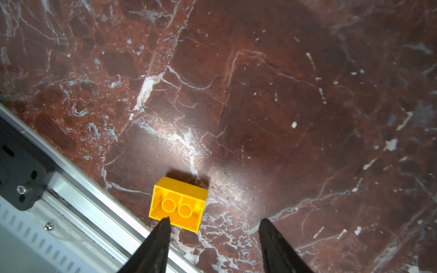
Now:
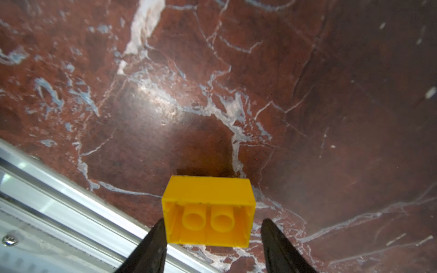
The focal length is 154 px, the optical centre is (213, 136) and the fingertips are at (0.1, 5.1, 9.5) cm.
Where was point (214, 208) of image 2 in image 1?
[181, 199]
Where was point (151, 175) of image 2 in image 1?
[143, 178]
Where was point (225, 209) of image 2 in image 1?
[187, 201]
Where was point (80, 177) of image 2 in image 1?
[101, 179]
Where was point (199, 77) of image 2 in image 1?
[169, 120]
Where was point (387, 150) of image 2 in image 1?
[283, 159]
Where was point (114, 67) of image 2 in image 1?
[127, 116]
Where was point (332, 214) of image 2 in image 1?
[263, 208]
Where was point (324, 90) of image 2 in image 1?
[235, 125]
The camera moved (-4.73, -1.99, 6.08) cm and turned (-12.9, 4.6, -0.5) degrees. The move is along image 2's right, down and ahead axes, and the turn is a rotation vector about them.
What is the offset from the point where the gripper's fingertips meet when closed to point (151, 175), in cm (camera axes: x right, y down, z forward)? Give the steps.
In image 1: (143, 178)
Lens distortion: small
With the camera's turn undone = (143, 178) rotated by (12.9, -4.6, 0.5) degrees = (130, 143)
Shift in y = 143 − 175 = -32 px
Pixels from centre = 143 − 136 = 7 px
Depth = (focal length × move down − pixels from centre × move ahead) ÷ shift = (154 × (-1.99) − 7 × 6.08) ÷ (-32) = (-306.46 − 42.56) ÷ (-32) = -349.02 ÷ (-32) = 10.9 cm
Right of the camera ≈ -4.4 cm
Down from the camera ≈ 2.5 cm
Offset = (right, down, depth) − fingertips = (-4.4, 2.5, 10.9) − (0.1, 5.1, 9.5) = (-4.5, -2.6, 1.4) cm
Between the fingers? no
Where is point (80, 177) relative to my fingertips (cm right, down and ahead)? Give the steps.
In image 1: (101, 179)
Lens distortion: small, but non-square pixels can throw off triangulation
Depth ≈ 10.4 cm
Right of the camera ≈ -9.1 cm
Down from the camera ≈ 2.6 cm
Offset = (right, down, depth) − fingertips = (-9.1, 2.6, 10.4) − (0.1, 5.1, 9.5) = (-9.2, -2.5, 0.9) cm
Between the fingers? no
